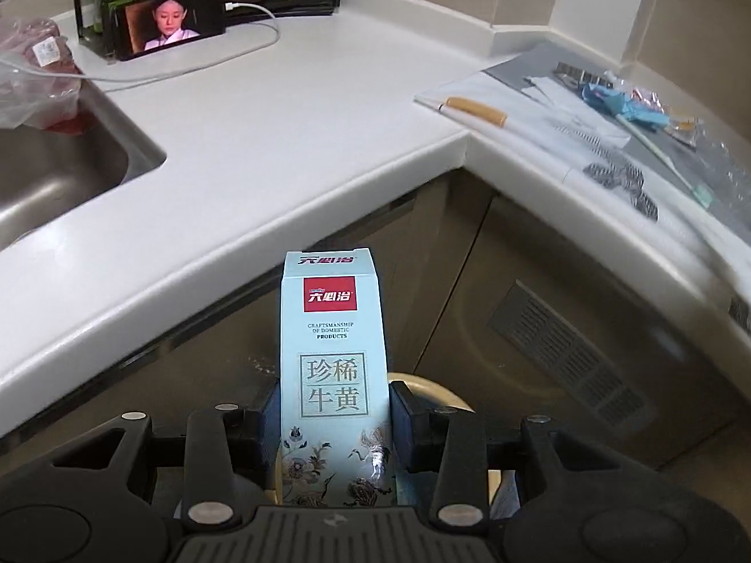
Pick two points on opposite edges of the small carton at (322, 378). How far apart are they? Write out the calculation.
Real size ≈ 3.8 cm
Edge pixels: (281, 380), (386, 376)
Size in pixels = √((386 − 281)² + (380 − 376)²) = 105 px
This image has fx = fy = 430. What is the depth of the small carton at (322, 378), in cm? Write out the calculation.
Depth = focal length × real size / size in pixels = 430 × 3.8 / 105 = 15.6 cm
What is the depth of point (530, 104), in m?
0.418
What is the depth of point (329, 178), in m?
0.299
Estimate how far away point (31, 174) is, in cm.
46.8
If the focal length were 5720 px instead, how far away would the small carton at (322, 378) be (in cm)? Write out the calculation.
Depth = focal length × real size / size in pixels = 5720 × 3.8 / 105 = 207.0 cm
